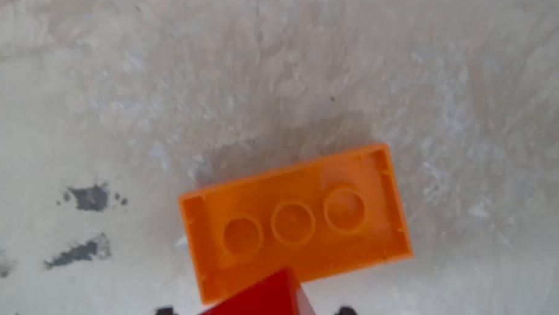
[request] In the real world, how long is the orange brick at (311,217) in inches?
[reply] I'd say 2.5 inches.
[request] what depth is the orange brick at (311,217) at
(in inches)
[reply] The camera is 4.9 inches from the orange brick at (311,217).
